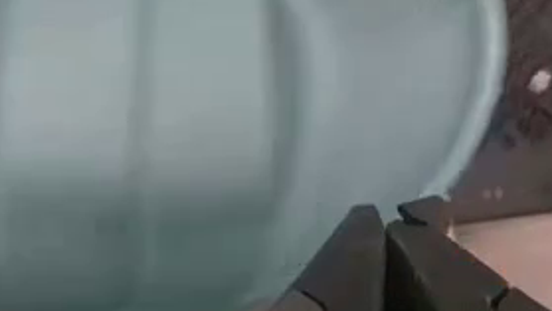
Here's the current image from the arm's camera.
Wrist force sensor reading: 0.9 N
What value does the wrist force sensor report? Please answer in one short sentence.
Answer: The wrist force sensor reports a value of 0.9 N.
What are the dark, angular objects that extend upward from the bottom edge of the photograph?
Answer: The fingers of a gripper
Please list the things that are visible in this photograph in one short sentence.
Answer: The photograph shows a large, pale grey-green ridged object, dark gripper fingers, a dark brown area with a small white spot, and a pale pinkish surface.
What depth does the camera see the spot at (x=501, y=143) at?
Answer: 0.608 m
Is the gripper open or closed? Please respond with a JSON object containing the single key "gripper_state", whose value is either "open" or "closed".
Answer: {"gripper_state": "closed"}
Which one is closer to the lens, the spot at (x=493, y=212) or the point @ (x=80, y=96), in this image?
Answer: The point @ (x=80, y=96)
What's the z-distance of the spot at (x=72, y=157) from the camera?
Answer: 0.127 m
